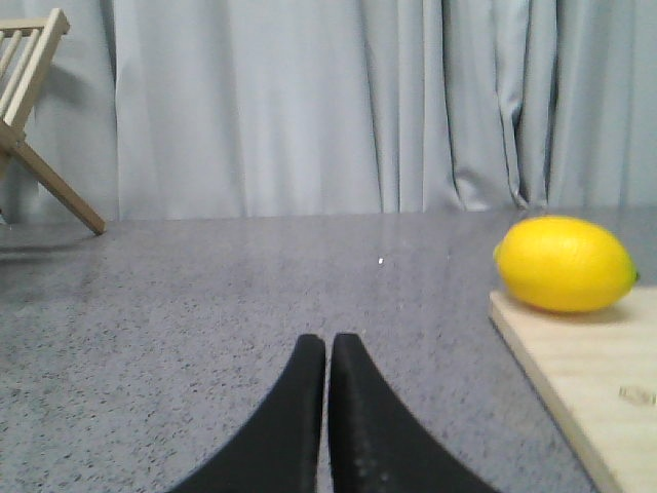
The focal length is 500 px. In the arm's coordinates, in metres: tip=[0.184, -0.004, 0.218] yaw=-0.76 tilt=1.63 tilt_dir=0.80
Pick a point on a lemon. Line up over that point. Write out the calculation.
Lemon: at (559, 262)
Going straight down, the gripper lands: below the image
Error right in the image ≈ 0.154 m
Error up in the image ≈ 0.207 m
Image right, in the arm's axes = (cos(yaw), sin(yaw)) = (cos(-0.76), sin(-0.76)) = (0.725, -0.689)
Image up, in the arm's axes = (-sin(yaw), cos(yaw)) = (0.689, 0.725)
Move = error right * image right + error up * image up = 0.154 * (0.725, -0.689) + 0.207 * (0.689, 0.725) = (0.254, 0.044) m
New position = tip + move = (0.184, -0.004) + (0.254, 0.044) = (0.438, 0.040) m
Length of the move = sqrt(0.254^2 + 0.044^2) = 0.258 m
Lined up before moving (within 0.02 m)? 0.258 >= 0.02, so no
